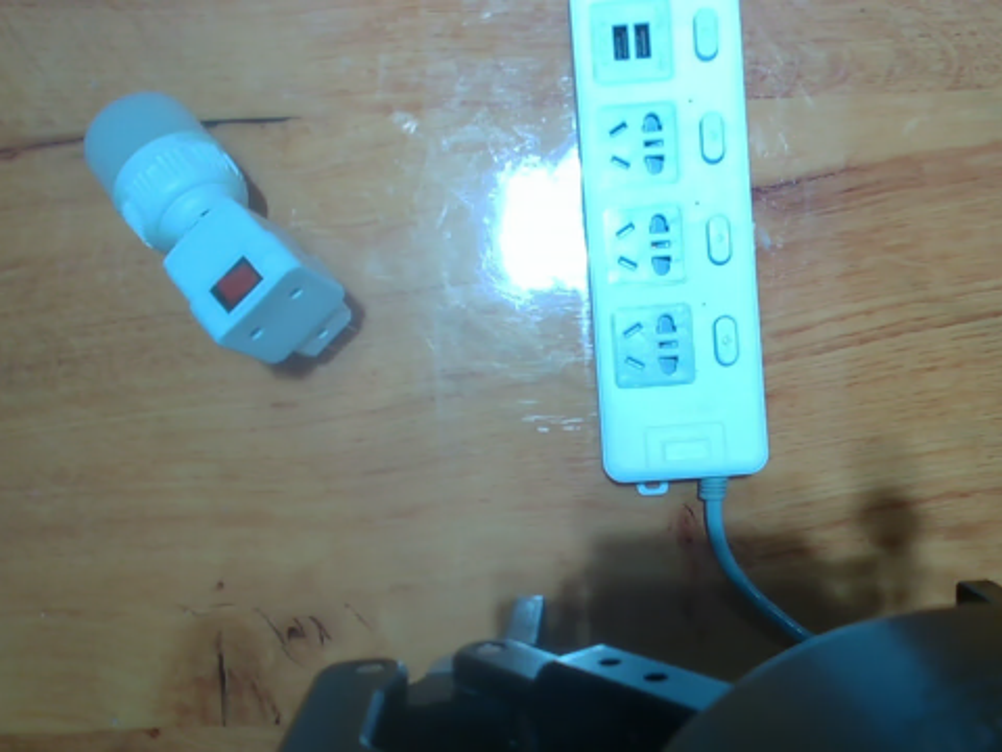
Please tell me how long the small white plastic bulb holder is. A rough figure will do. Answer: roughly 13cm
What's the minimum gripper opening that fits around the small white plastic bulb holder? A rough figure will do. Answer: roughly 4cm
